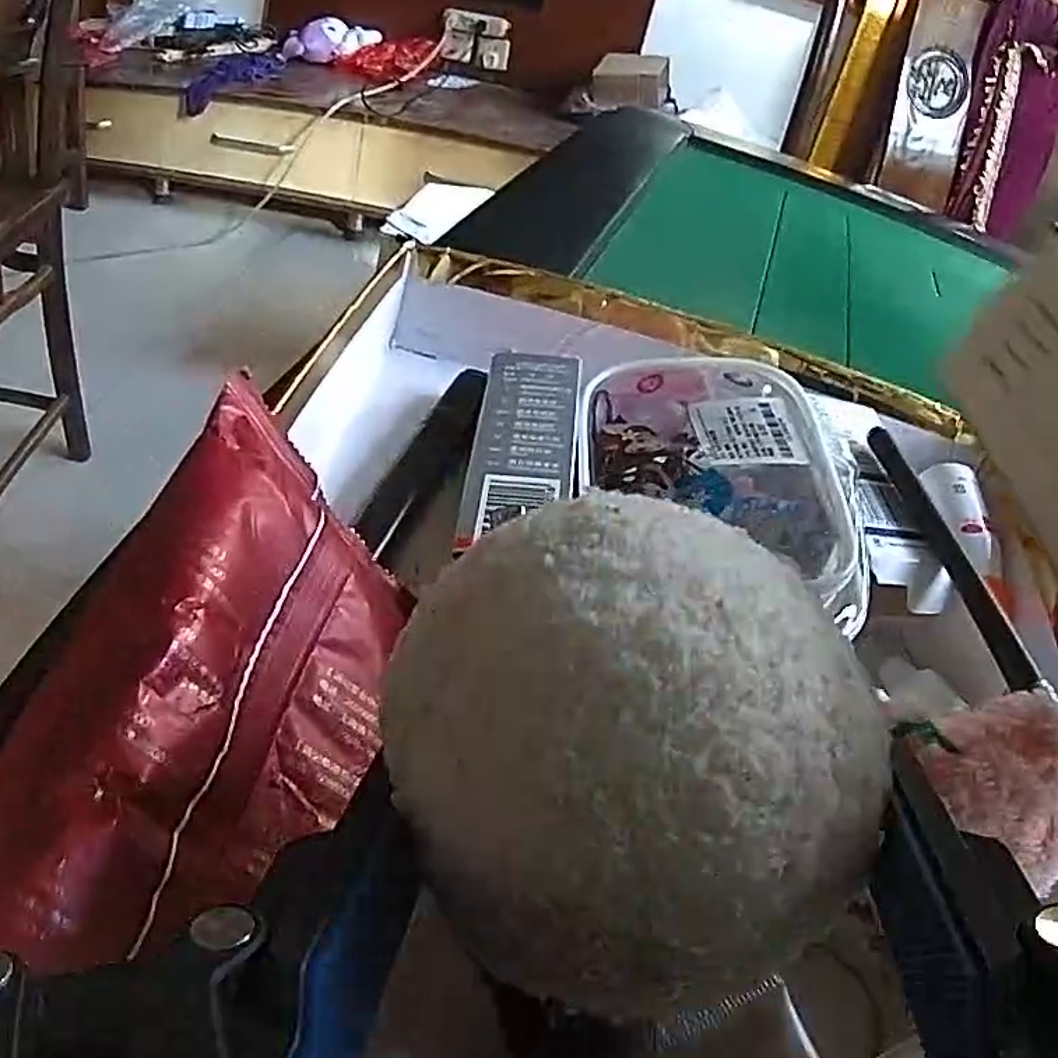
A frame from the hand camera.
the white fluffy ball real width: 5 cm
farther target (the white fluffy ball, the red bag at <201, 723>): The red bag
